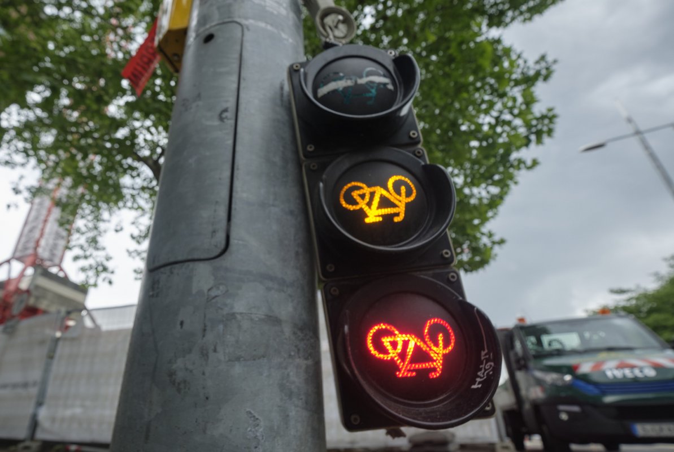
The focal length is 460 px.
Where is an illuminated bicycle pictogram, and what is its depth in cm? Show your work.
Pixel: (412, 345)
Opposite edges: (367, 345), (451, 350)
Span in pixels = √((451 − 367)² + (350 − 345)²) = 84 px
Physical span ≈ 7.5 cm
Distance = focal length × physical span ÷ span in pixels = 460 × 7.5 ÷ 84 = 41.1 cm
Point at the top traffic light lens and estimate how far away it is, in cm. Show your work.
Pixel: (355, 87)
Opposite edges: (313, 83), (398, 91)
Span in pixels = √((398 − 313)² + (91 − 83)²) = 85 px
Physical span ≈ 9.4 cm
Distance = focal length × physical span ÷ span in pixels = 460 × 9.4 ÷ 85 = 50.9 cm
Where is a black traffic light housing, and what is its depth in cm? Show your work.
Pixel: (385, 247)
Opposite edges: (339, 48), (429, 427)
Span in pixels = √((429 − 339)² + (427 − 48)²) = 390 px
Physical span ≈ 37.9 cm
Distance = focal length × physical span ÷ span in pixels = 460 × 37.9 ÷ 390 = 44.7 cm
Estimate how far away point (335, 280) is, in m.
0.443
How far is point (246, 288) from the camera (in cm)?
39.5
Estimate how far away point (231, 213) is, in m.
0.425
